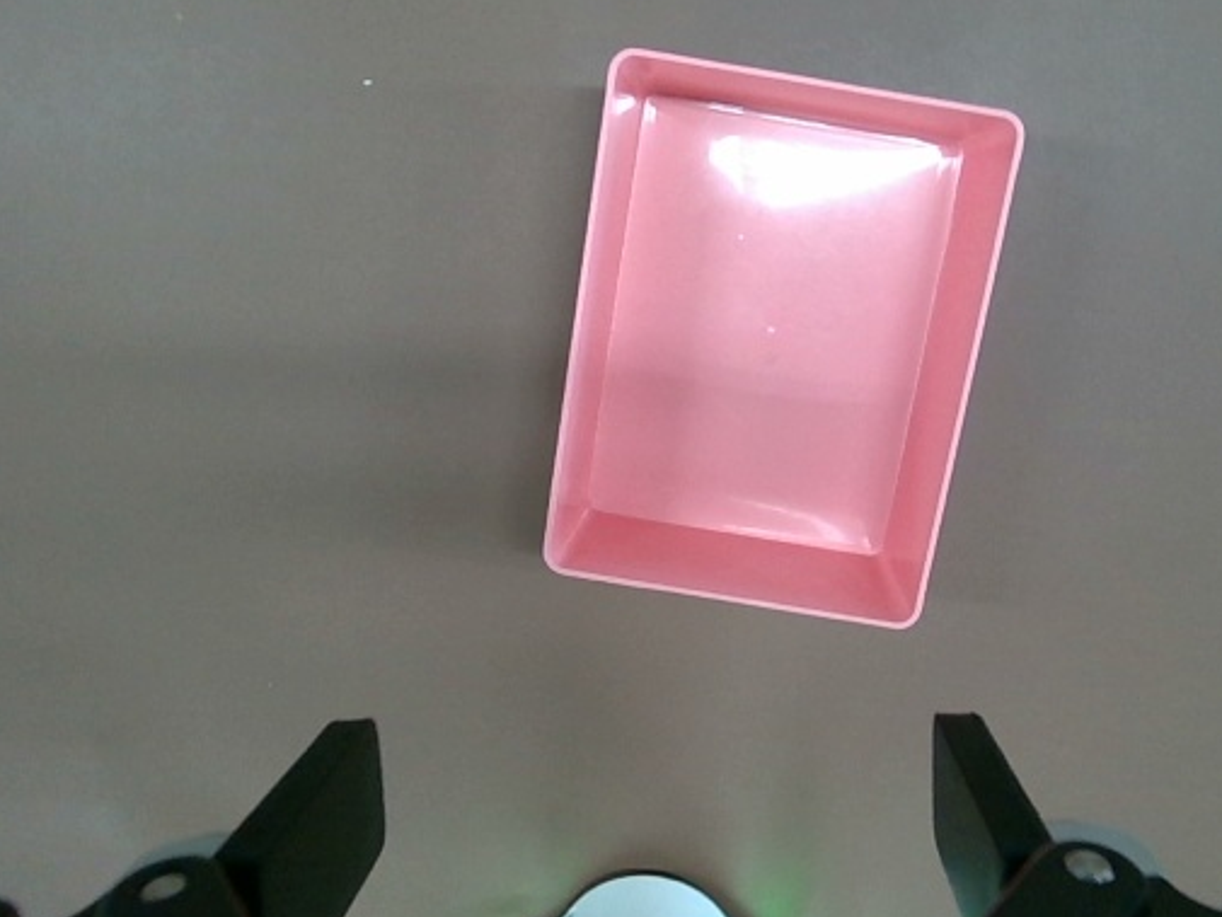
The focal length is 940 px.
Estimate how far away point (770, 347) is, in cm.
65.8
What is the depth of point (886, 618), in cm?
59.6
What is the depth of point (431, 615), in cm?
70.3
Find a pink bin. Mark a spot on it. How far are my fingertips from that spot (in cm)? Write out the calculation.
Where the fingertips would meet: at (657, 731), depth ≈ 16.4 cm
Pink bin: at (792, 243), depth ≈ 64.4 cm
Forward = object depth - fingertip depth = 64.4 - 16.4 = 48.0 cm
Right of the fingertips ≈ 6.1 cm
Down from the fingertips ≈ -16.1 cm
Total distance = √(forward² + right² + down²) = √(48.0² + 6.1² + (-16.1)²) = 51.0 cm
